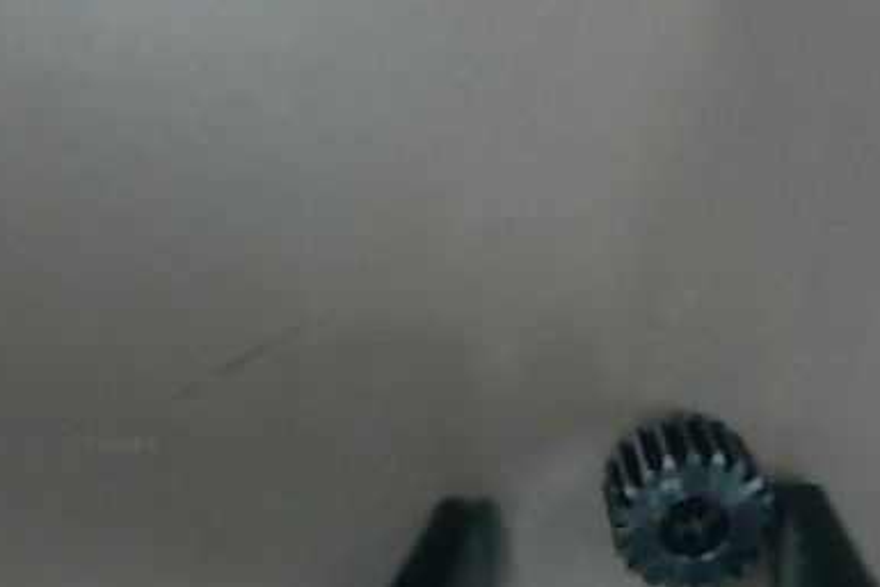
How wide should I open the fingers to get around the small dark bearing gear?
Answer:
2.1 centimetres
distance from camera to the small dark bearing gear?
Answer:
14.1 centimetres
